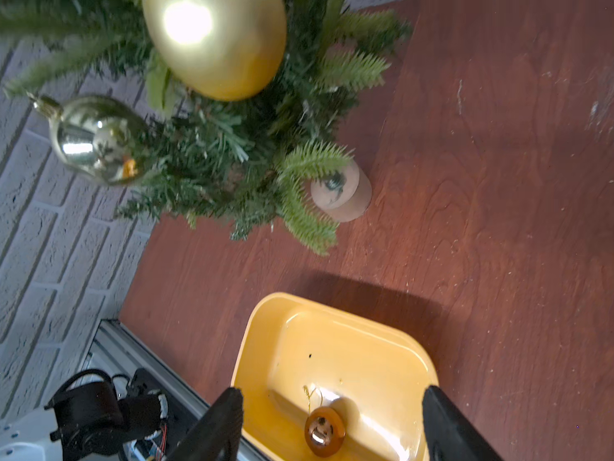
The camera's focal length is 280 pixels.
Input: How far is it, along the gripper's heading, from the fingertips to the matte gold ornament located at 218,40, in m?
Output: 0.064 m in the pointing direction.
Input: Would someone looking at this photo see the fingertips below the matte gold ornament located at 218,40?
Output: Yes.
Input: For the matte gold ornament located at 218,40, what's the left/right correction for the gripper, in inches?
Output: 1.8 in left.
